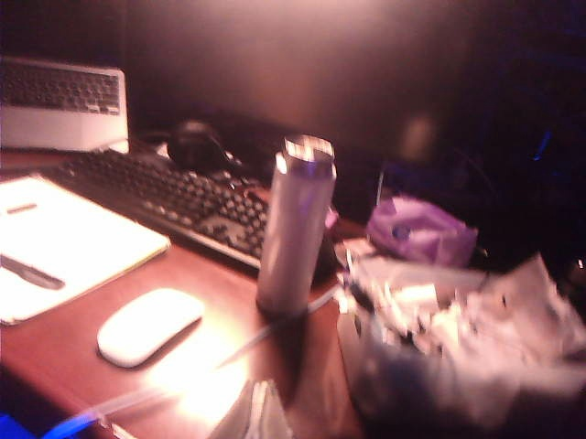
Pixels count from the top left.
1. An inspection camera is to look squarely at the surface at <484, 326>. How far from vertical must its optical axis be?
5 deg
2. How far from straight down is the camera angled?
64 deg
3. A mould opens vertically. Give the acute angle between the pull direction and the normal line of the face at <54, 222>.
1 deg
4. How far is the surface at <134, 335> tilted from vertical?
86 deg
